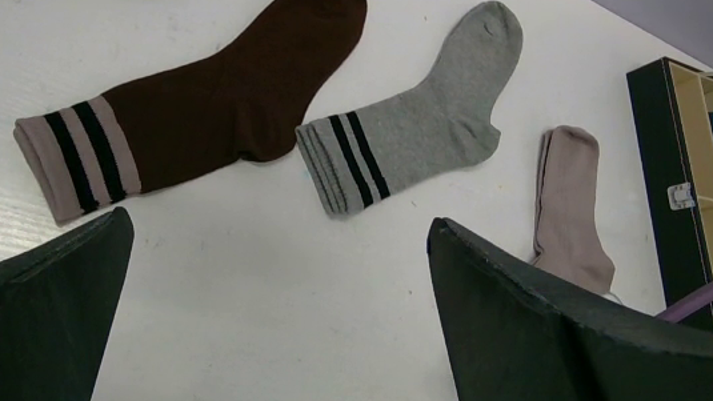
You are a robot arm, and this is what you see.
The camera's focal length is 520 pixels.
To make space for a caption beside the grey sock near (368,153), away from the dark striped cuff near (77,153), should the image be padded on the left or right edge?
=> Right.
If someone said the camera shows the dark striped cuff on the gripper's left, would you agree or disagree?
=> Agree.
